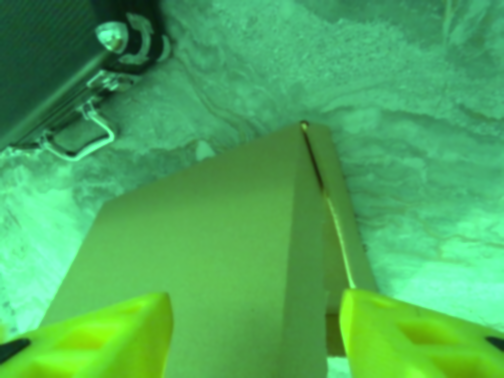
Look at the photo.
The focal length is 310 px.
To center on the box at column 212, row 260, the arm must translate left.
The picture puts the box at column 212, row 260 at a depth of 0.159 m.
